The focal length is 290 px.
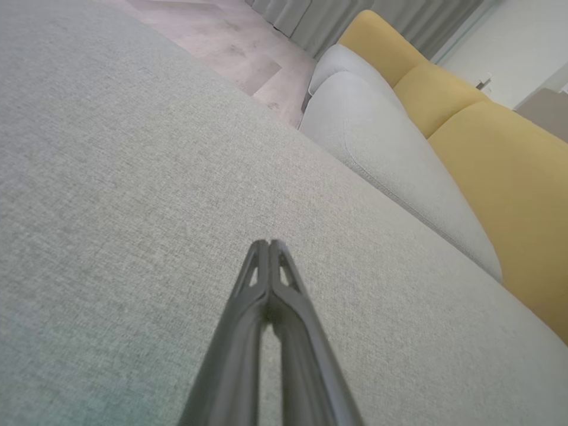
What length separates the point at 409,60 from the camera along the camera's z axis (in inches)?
97.17

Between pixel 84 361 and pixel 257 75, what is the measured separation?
6.006ft

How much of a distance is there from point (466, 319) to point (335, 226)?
170 millimetres

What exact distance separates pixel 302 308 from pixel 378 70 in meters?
2.894

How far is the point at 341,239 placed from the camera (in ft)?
0.819

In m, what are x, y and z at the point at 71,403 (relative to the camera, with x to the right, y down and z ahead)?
(-0.074, 0.067, 0.091)

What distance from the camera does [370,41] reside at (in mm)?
2491

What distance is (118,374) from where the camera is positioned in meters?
0.104

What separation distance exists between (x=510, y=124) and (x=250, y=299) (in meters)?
1.464

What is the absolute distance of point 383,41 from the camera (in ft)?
8.084

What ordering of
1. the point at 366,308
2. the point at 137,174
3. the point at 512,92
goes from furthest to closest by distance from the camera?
the point at 512,92 → the point at 366,308 → the point at 137,174

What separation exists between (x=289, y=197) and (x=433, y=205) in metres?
0.544

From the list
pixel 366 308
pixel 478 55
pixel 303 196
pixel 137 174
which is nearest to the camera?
pixel 137 174

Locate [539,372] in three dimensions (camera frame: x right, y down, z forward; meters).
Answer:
(0.291, 0.181, 0.324)

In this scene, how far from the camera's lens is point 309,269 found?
20.1 cm

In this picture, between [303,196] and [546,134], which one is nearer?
[303,196]

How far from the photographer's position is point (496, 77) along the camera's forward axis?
6.491ft

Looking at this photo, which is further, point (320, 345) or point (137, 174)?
point (137, 174)

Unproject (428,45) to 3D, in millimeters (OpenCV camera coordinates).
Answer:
(1526, -1777, 3187)

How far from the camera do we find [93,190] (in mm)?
144

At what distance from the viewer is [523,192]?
0.906m

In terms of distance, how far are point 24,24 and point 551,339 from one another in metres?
0.783

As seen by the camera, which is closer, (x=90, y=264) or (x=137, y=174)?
(x=90, y=264)
